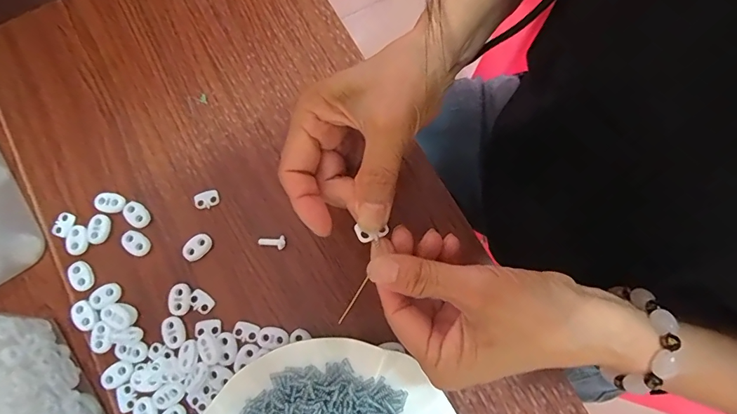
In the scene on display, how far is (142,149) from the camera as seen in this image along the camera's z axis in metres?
0.341

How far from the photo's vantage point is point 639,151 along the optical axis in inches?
14.12

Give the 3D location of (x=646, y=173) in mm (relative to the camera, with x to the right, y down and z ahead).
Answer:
(233, -28, 352)

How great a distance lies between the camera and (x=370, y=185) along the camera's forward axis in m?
0.228

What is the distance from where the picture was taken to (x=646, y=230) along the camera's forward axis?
1.117ft

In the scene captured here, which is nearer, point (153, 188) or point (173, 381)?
point (173, 381)

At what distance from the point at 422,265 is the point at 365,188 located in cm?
5.2

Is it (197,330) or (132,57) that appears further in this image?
(132,57)

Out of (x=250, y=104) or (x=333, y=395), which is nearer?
(x=333, y=395)

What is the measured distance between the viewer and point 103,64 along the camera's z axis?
35.7cm

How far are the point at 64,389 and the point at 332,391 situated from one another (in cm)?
17.6

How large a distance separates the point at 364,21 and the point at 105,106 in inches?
31.64

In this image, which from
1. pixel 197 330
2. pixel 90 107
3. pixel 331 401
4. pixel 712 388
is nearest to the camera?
pixel 712 388

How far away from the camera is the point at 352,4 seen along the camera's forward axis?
1.075 meters

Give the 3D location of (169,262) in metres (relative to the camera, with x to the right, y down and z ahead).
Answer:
(-0.151, 0.042, 0.318)

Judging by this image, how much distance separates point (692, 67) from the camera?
13.49 inches

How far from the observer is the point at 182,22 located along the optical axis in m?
0.372

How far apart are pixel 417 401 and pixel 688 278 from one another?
0.687 ft

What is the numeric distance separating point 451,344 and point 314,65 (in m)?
0.253

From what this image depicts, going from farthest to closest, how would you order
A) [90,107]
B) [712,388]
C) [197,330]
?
[90,107] → [197,330] → [712,388]

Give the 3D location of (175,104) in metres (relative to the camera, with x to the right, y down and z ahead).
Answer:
(-0.162, -0.085, 0.351)

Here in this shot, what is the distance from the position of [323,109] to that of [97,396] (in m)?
0.258

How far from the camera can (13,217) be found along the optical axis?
320 millimetres
